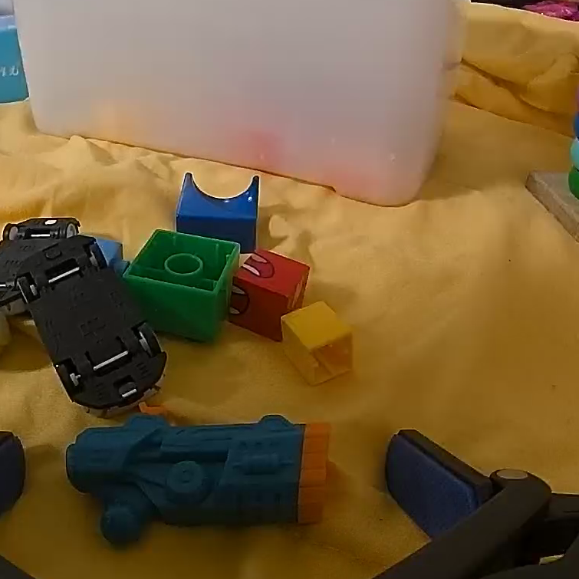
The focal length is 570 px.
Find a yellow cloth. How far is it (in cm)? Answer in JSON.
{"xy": [547, 354], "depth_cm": 16.8}
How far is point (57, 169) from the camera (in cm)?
27.3
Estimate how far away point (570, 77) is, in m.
0.29
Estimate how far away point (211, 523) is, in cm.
12.8
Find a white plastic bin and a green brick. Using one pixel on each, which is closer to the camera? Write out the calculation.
White plastic bin: at (261, 29), depth ≈ 23.4 cm
Green brick: at (176, 278), depth ≈ 18.4 cm
Compare the depths: 18.4 < 23.4
Answer: green brick
